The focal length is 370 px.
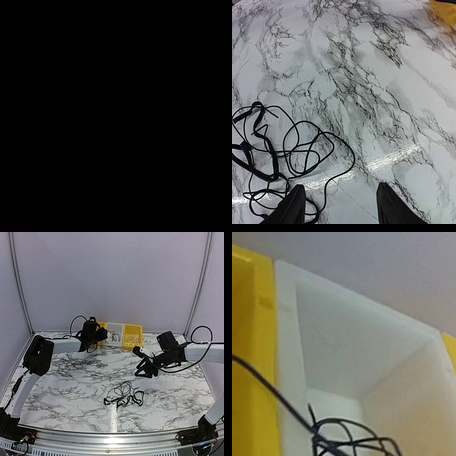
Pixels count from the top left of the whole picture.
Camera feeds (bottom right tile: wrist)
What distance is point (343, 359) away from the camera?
8.92 inches

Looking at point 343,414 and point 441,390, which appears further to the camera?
point 343,414

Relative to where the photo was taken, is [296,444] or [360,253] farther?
[360,253]

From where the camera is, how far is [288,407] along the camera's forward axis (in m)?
0.13

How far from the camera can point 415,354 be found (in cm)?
23.3

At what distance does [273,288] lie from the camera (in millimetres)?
163

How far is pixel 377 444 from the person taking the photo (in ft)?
0.78

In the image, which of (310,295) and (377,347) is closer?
(310,295)

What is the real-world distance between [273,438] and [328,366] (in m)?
0.12

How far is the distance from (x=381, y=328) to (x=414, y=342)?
2.7 centimetres

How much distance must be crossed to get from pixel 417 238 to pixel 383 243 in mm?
23

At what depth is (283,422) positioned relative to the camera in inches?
4.76

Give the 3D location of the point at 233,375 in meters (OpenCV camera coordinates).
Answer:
(-0.043, 0.012, 0.139)

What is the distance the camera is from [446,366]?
0.22m

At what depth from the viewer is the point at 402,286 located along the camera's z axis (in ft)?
0.85

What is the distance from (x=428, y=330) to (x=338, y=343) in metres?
0.06

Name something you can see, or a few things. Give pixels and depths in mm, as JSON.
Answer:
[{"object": "white bin", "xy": [421, 373], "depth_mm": 225}]

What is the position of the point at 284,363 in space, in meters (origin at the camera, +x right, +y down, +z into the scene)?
(-0.023, 0.007, 0.138)
